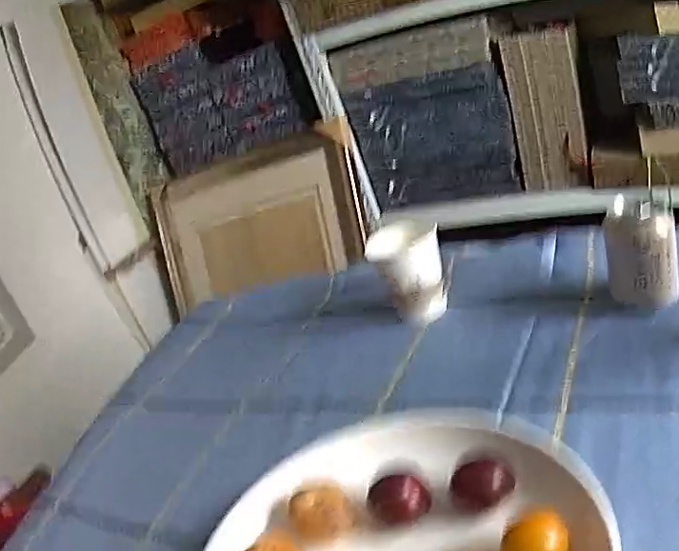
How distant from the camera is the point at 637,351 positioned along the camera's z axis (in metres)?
0.427

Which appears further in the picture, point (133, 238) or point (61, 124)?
point (133, 238)

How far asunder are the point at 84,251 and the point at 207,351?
1.043 metres

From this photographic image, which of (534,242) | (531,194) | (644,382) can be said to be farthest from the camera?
(531,194)

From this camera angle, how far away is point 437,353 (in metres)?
0.528

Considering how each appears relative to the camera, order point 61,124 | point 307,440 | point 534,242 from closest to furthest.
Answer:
point 307,440 < point 534,242 < point 61,124

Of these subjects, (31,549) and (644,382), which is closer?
(644,382)

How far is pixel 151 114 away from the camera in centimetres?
174.8

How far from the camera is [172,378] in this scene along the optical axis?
67.9 centimetres

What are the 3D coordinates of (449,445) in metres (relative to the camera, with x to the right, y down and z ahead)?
(0.073, 0.112, 0.372)

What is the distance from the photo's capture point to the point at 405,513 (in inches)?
12.85

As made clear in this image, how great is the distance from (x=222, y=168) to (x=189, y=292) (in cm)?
38.0

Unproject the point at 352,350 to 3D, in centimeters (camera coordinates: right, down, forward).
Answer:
(1.3, 7.5, 58.6)

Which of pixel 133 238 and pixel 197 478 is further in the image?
pixel 133 238

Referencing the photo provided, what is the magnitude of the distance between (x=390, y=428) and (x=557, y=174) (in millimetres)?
1124

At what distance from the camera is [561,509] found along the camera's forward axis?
293 mm

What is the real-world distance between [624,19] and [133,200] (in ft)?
4.607

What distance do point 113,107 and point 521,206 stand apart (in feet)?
3.971

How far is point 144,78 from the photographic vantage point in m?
1.696

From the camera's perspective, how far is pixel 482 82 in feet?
4.291

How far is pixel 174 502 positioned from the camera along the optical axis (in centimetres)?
46.9

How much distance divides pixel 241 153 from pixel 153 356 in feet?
3.093

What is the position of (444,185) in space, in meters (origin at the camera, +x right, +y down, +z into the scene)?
(0.256, -0.235, 1.470)
